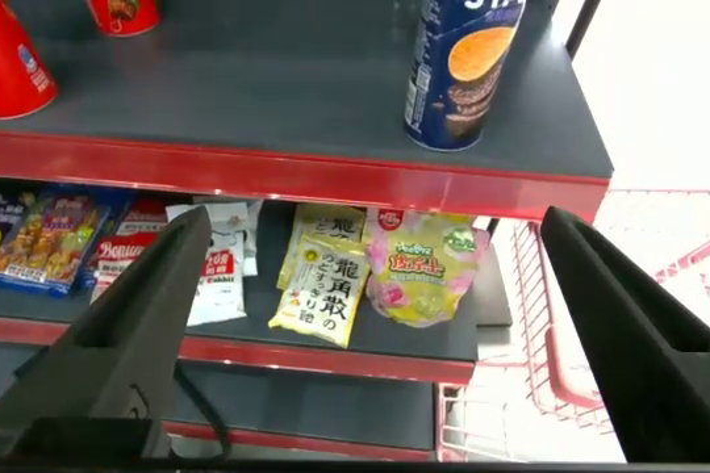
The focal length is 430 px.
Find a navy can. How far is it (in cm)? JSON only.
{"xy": [468, 26], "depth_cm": 26.2}
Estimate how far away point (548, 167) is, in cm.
33.6
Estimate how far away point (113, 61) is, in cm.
42.8
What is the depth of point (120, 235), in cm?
78.0
